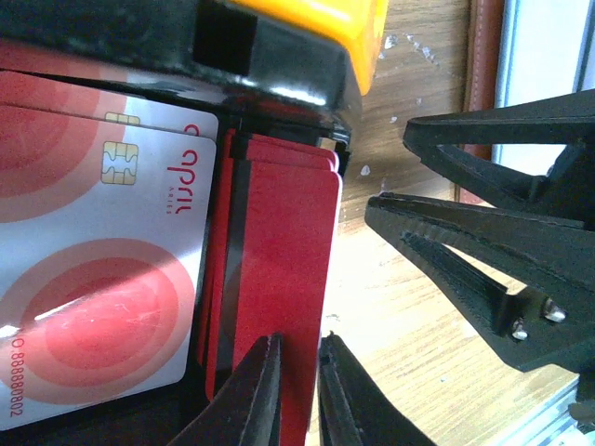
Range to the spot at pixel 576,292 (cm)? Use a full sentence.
The z-distance from the camera to the spot at pixel 576,292 is 8.8 cm.

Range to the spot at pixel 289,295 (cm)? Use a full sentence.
The z-distance from the camera to the spot at pixel 289,295 is 9.4 cm.

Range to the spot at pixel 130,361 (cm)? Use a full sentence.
The z-distance from the camera to the spot at pixel 130,361 is 11.6 cm.

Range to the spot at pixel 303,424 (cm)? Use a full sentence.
The z-distance from the camera to the spot at pixel 303,424 is 9.2 cm.

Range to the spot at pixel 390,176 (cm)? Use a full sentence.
The z-distance from the camera to the spot at pixel 390,176 is 16.4 cm.

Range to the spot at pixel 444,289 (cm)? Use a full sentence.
The z-distance from the camera to the spot at pixel 444,289 is 13.5 cm.

